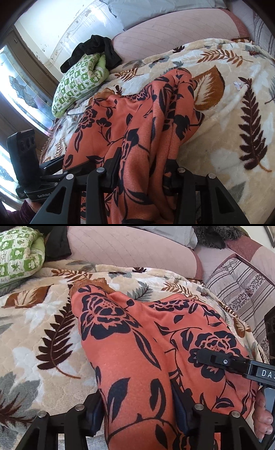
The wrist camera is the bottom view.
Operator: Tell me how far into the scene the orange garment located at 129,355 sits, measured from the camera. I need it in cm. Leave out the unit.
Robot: 9.7
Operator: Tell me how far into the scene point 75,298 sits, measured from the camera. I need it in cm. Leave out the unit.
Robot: 15.5
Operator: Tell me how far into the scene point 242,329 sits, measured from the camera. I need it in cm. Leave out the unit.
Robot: 42.0
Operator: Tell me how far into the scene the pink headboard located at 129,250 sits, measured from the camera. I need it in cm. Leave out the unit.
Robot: 42.6
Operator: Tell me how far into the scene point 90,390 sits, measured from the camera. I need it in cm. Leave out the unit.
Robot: 15.7
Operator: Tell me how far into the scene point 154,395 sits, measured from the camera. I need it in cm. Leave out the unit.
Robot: 8.2
